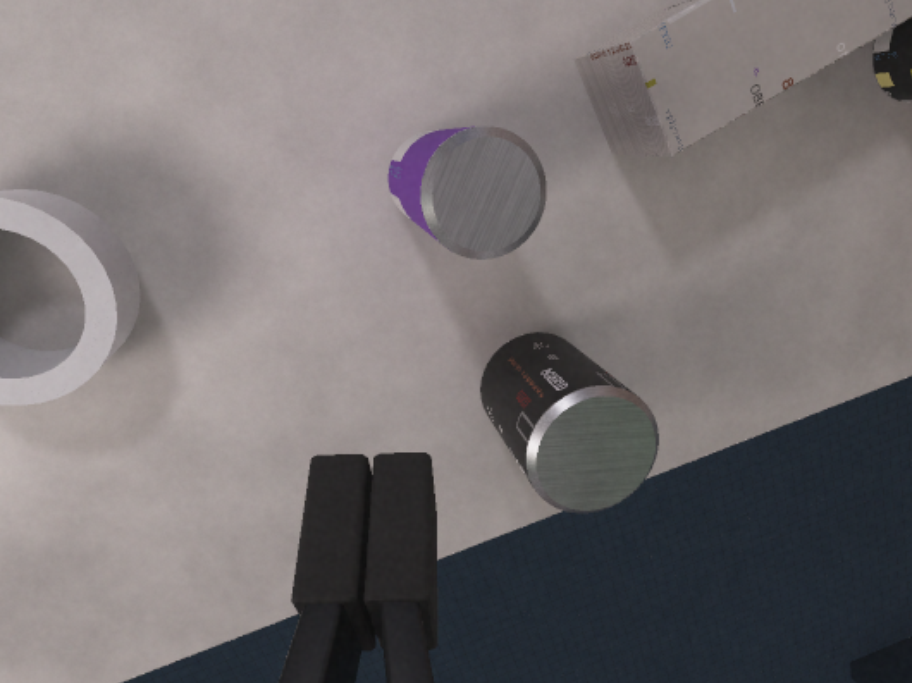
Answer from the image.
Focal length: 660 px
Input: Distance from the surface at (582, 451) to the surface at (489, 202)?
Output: 14 cm
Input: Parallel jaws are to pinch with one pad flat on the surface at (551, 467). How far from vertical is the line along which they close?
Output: 0 deg
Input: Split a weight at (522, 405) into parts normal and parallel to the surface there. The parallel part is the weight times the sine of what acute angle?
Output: 90 deg
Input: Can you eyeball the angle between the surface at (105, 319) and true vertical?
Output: 90 deg
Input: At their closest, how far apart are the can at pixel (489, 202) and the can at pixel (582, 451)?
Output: 9 cm
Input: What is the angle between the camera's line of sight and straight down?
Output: 20 deg
